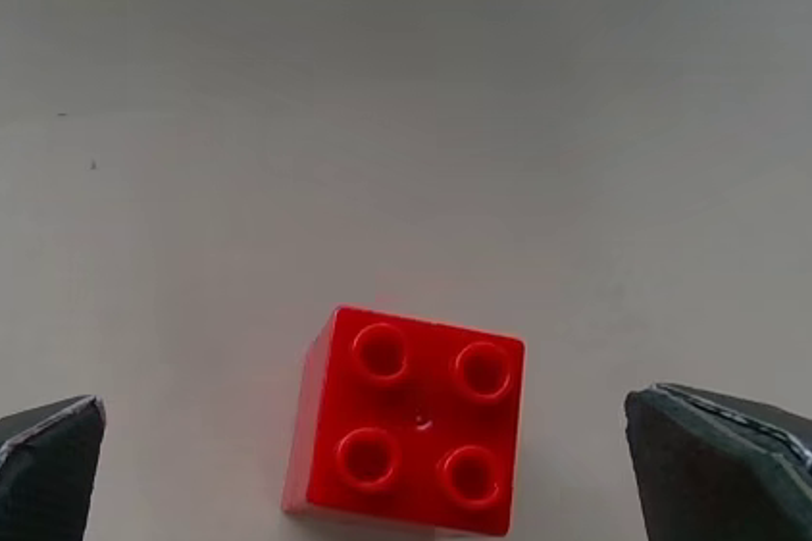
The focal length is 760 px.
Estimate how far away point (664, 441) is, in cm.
9.0
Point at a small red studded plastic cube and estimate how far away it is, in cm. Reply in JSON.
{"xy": [410, 422], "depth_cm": 11.3}
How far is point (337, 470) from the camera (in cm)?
11.0
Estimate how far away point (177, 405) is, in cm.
13.7
